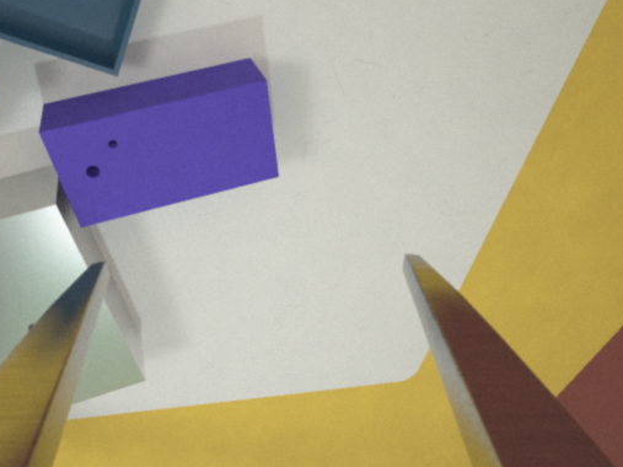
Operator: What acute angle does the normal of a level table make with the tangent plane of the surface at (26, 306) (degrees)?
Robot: 90
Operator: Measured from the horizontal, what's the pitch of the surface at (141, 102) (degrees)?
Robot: 89
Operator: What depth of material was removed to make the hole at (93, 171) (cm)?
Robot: 1.1
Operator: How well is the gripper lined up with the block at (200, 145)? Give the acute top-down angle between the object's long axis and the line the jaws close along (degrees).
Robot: 7
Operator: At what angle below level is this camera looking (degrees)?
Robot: 48
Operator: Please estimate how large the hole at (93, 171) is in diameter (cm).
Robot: 0.8
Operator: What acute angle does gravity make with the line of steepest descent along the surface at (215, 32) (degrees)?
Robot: 90
